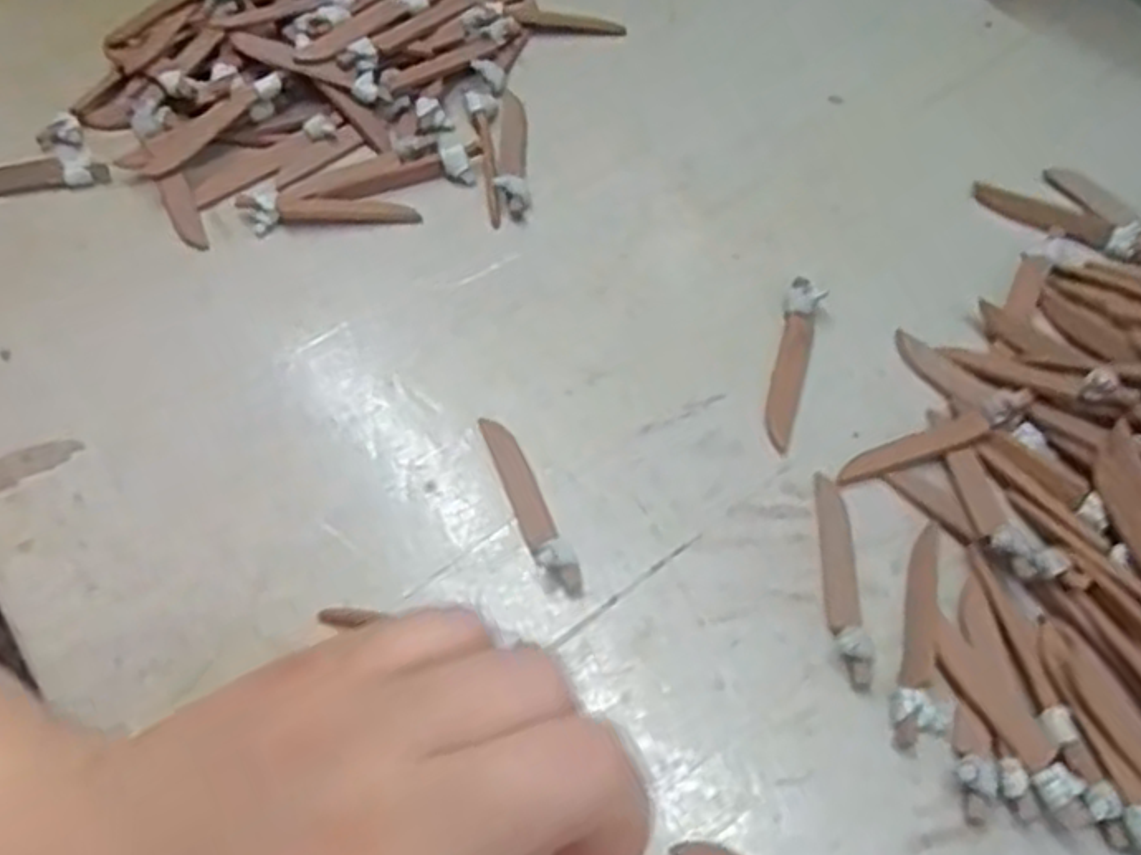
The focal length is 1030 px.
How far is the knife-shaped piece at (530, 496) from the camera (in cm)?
28.6
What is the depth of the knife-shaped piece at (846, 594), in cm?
27.5
